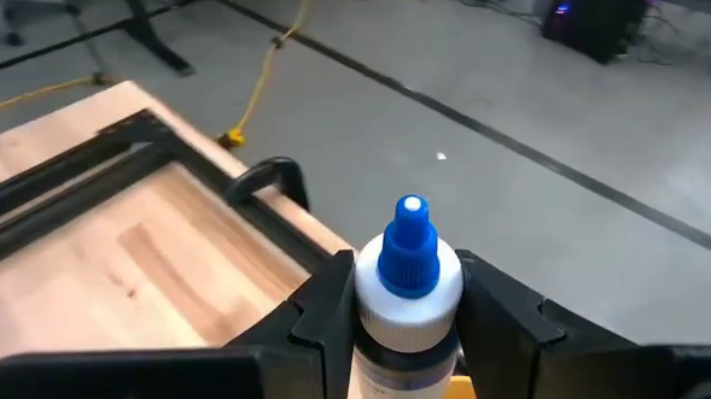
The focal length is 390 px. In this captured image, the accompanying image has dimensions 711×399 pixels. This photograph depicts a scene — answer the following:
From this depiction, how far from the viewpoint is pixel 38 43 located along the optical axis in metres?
2.174

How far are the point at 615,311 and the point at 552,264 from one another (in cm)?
22.3

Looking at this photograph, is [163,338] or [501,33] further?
[501,33]

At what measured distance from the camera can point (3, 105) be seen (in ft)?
5.991

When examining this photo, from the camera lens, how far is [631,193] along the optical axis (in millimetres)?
1474

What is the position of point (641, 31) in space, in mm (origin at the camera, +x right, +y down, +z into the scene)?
(1692, -993, 2233)

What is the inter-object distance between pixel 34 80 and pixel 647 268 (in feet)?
9.093

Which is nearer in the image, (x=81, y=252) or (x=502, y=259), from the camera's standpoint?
(x=81, y=252)

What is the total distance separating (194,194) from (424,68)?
1.851 meters

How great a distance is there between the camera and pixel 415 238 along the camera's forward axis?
0.081 metres

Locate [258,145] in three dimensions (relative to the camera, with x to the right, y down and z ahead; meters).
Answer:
(-0.405, -0.229, 1.670)

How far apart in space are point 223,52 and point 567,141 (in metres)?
1.798

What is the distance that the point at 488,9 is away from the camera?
2.501m

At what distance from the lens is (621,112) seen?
180.3 centimetres

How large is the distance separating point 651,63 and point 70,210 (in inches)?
105.05

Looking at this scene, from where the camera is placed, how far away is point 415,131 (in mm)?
1715

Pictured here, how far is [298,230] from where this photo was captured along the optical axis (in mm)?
356

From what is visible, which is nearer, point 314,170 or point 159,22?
point 314,170

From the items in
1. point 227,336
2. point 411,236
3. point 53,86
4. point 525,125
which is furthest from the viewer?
point 53,86

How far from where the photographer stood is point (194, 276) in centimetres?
34.5

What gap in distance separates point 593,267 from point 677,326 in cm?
27.6

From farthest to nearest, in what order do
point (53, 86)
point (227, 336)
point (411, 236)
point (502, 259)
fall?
point (53, 86)
point (502, 259)
point (227, 336)
point (411, 236)

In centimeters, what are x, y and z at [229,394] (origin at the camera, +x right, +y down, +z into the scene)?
(-1.2, 1.8, 3.7)
